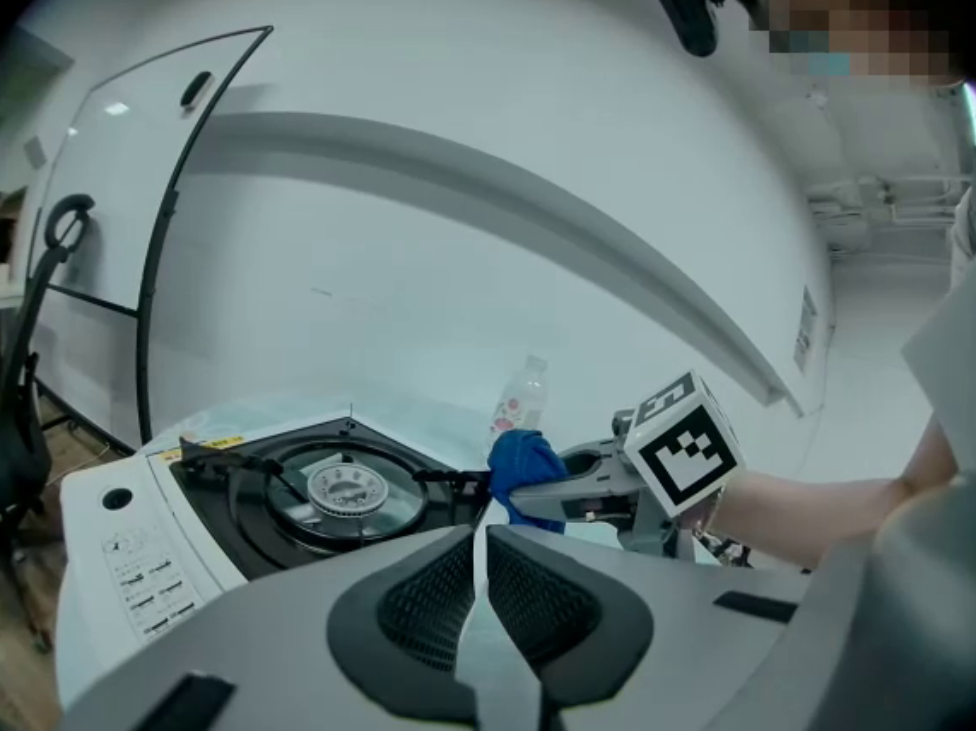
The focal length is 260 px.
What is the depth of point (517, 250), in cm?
75.3
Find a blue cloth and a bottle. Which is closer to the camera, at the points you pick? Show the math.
Blue cloth: at (520, 458), depth ≈ 24.2 cm
Bottle: at (520, 407), depth ≈ 44.0 cm
Comparison: 24.2 < 44.0
Closer to the camera: blue cloth
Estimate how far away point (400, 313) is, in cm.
76.1
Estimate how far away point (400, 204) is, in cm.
65.8
